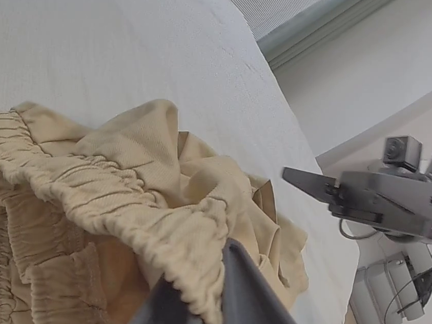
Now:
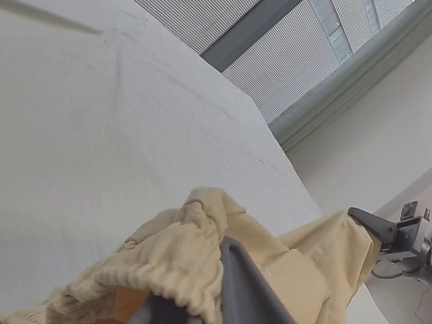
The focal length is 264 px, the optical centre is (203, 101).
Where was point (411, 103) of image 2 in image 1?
[399, 41]
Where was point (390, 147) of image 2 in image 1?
[373, 81]
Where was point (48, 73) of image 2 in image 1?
out of view
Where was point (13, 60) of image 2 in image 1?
out of view
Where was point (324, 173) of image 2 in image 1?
[306, 96]
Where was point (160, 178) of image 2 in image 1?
[148, 47]
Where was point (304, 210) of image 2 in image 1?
[287, 124]
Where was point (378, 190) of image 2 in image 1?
[356, 120]
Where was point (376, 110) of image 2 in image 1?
[364, 43]
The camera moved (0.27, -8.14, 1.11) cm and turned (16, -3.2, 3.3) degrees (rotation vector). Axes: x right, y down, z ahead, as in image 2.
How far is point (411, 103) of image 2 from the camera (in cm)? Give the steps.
In image 1: (399, 41)
Lens distortion: too large to triangulate
Estimated depth ≈ 166.6 cm
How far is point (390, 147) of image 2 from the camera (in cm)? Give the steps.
In image 1: (373, 81)
Lens distortion: too large to triangulate
Estimated depth ≈ 165.6 cm
